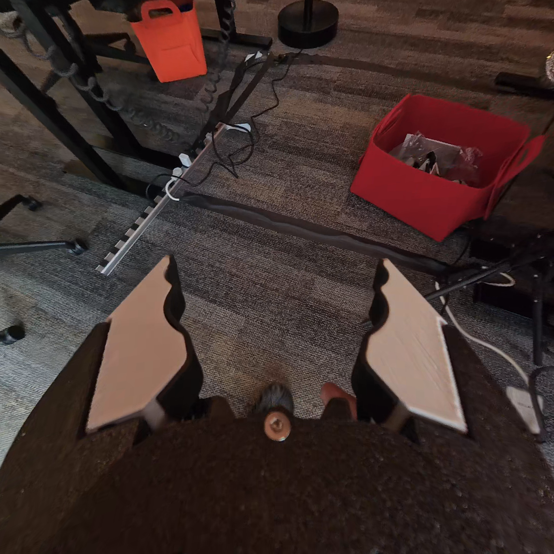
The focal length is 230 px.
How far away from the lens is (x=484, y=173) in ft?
2.875

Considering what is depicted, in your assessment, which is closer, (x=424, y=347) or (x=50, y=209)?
(x=424, y=347)

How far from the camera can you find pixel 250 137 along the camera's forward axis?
1188 millimetres

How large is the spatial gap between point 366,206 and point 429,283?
39.7 cm

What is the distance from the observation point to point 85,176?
3.785 ft

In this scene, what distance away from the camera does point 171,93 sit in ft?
4.469

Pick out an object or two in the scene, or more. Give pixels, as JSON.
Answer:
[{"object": "cable cover", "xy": [299, 223]}]

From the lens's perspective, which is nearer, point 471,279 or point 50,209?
point 471,279

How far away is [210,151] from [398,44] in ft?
4.292

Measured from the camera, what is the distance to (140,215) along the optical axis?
3.460ft

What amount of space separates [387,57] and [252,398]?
189.6 centimetres

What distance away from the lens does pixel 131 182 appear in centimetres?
110.9

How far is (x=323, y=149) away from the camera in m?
1.124

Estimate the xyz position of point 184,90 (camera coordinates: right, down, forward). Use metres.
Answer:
(-0.543, -1.093, 1.364)

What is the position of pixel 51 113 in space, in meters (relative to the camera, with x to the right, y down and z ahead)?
(-0.785, -0.570, 0.810)

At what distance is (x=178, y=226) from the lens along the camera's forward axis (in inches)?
40.24

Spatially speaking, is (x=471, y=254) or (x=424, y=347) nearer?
(x=424, y=347)

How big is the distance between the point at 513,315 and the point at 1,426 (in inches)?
69.41
